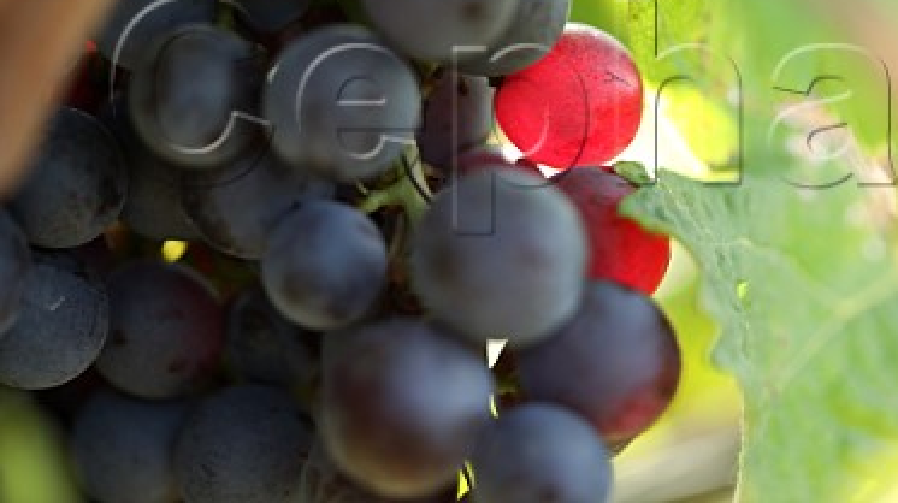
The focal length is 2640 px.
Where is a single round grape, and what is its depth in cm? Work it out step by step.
Pixel: (499, 256)
Edge pixels: (422, 220), (581, 297)
Span in the image = √((581 − 422)² + (297 − 220)²) = 177 px
True span ≈ 1.4 cm
Distance = focal length × true span / span in the image = 2640 × 1.4 / 177 = 20.9 cm
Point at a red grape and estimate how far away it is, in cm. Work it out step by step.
Pixel: (574, 102)
Edge pixels: (511, 140), (631, 63)
Span in the image = √((631 − 511)² + (140 − 63)²) = 143 px
True span ≈ 1.4 cm
Distance = focal length × true span / span in the image = 2640 × 1.4 / 143 = 25.8 cm
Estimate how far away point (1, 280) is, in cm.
22.3
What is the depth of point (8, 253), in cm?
22.4
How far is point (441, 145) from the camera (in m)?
0.23
